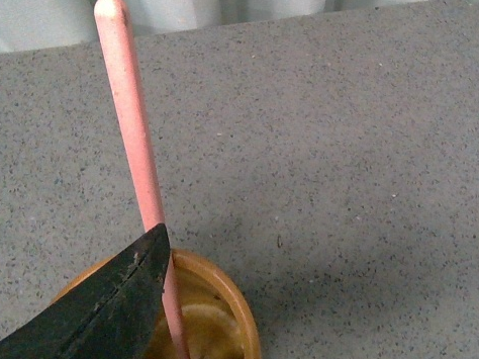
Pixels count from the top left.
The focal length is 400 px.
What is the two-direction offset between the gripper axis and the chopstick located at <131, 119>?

It's 5.3 centimetres to the left and 2.0 centimetres up.

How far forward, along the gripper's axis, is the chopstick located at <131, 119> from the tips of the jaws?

Approximately 2.4 centimetres.

